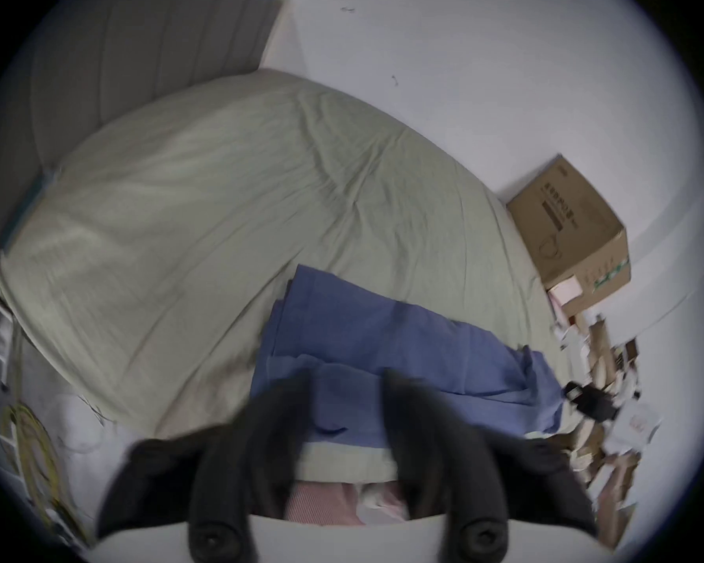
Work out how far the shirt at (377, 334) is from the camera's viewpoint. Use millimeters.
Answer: 215
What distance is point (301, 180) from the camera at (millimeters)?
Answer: 306
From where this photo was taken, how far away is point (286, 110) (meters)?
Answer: 0.418
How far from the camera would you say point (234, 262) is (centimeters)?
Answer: 19.9
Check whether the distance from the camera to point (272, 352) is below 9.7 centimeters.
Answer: no
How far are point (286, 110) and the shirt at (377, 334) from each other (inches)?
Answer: 21.0
